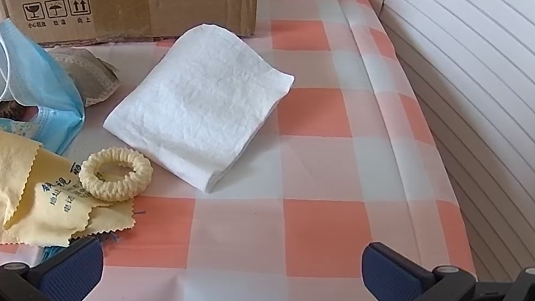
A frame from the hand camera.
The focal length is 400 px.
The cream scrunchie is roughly 4.6 cm across.
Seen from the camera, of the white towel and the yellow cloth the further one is the white towel.
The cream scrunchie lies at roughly 24.7 cm from the camera.
